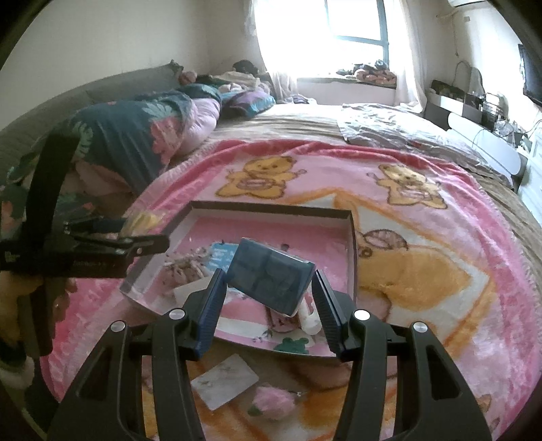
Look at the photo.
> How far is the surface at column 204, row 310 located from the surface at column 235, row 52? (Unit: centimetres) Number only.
301.7
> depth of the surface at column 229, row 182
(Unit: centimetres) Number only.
50.2
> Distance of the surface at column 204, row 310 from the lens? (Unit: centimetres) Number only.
7.8
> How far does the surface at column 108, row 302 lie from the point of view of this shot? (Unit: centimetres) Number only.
25.0
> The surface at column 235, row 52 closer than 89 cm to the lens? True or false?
False
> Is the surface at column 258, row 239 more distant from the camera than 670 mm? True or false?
False
